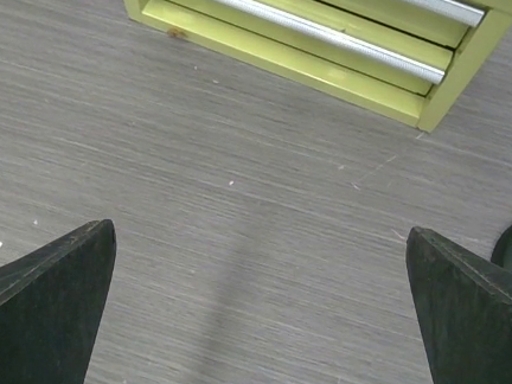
the drawer at (381,52) left/right from fingers	8 centimeters to the right
